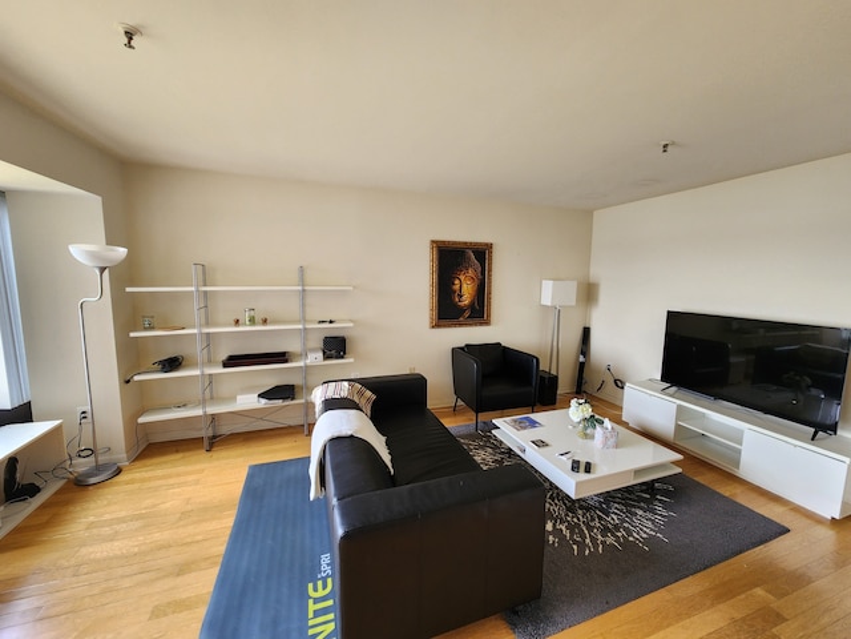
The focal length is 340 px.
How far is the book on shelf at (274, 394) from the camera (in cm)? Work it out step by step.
Edge pixels: (257, 395), (296, 391)
Actual size ~ 36.1 cm
Apparent size = sqrt((296 - 257)**2 + (395 - 391)**2) = 39 px
Distance from the camera = focal length * actual size / apparent size = 340 * 36.1 / 39 = 314.7 cm
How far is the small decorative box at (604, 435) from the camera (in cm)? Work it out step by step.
Edge pixels: (605, 418), (605, 449)
Actual size ~ 22.0 cm
Apparent size = 449 - 418 = 31 px
Distance from the camera = focal length * actual size / apparent size = 340 * 22.0 / 31 = 241.3 cm
